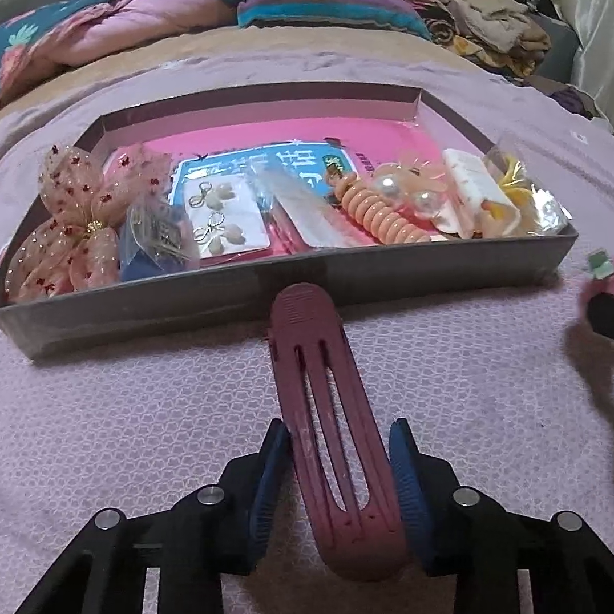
If the sheer bow located at (72,222) were nudged slightly leftward in the image, would it get farther sideways from the long maroon hair clip located at (326,405)?
yes

If this image were mirrored top-to-bottom, would the long maroon hair clip located at (326,405) then be to the right or left of the sheer bow located at (72,222)?
right

